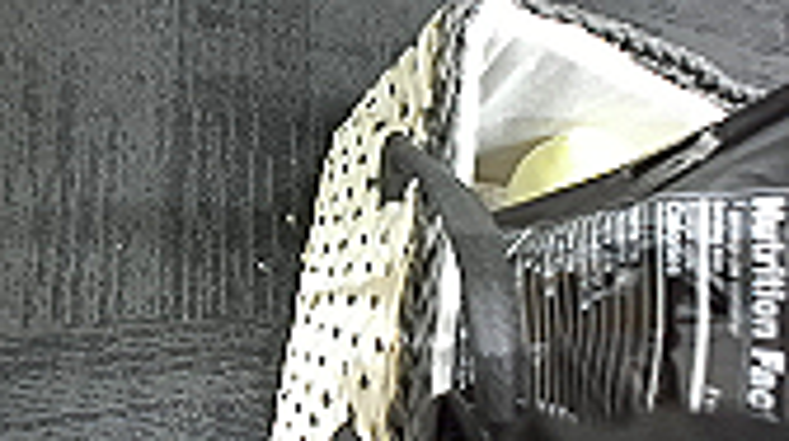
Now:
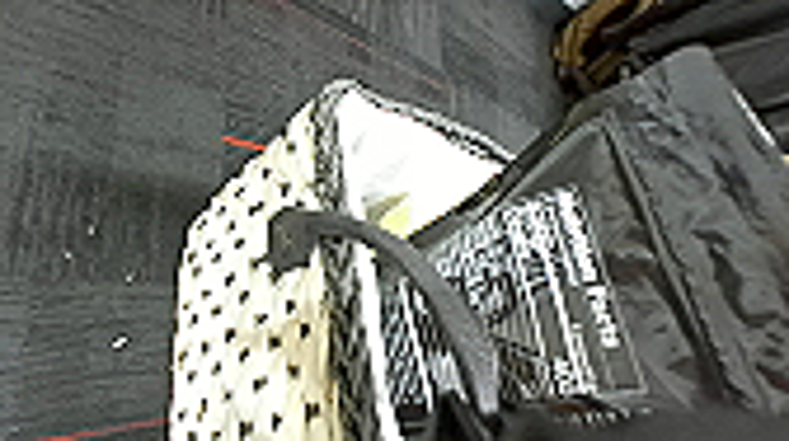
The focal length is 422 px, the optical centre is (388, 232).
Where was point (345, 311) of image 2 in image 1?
moved
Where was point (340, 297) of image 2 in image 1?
moved
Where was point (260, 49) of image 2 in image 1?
out of view
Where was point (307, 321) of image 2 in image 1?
moved
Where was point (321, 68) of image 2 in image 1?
out of view
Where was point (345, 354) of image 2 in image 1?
moved
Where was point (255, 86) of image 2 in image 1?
out of view
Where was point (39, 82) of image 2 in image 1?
out of view
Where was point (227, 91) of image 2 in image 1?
out of view
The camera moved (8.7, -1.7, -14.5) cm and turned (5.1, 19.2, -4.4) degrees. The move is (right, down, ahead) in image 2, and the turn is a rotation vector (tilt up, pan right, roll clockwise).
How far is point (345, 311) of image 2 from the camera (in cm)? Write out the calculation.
Same point in image 1: it moved, so can't triangulate
Depth by eye ≈ 18.3 cm
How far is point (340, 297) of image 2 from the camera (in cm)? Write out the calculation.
Same point in image 1: it moved, so can't triangulate
Depth by eye ≈ 18.6 cm
